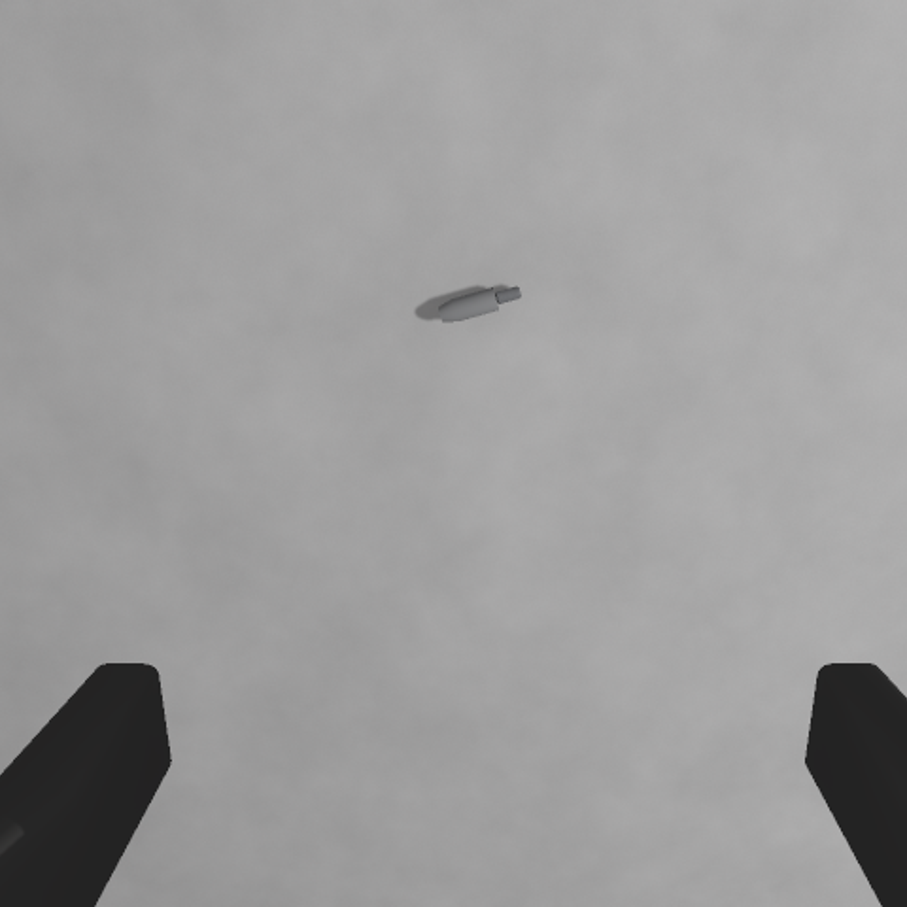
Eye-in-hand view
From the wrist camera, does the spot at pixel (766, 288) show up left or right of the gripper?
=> Right
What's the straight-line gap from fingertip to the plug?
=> 27.9 cm
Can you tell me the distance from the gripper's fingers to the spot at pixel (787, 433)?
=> 32.8 cm
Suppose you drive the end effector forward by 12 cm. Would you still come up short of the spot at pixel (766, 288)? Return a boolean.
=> True
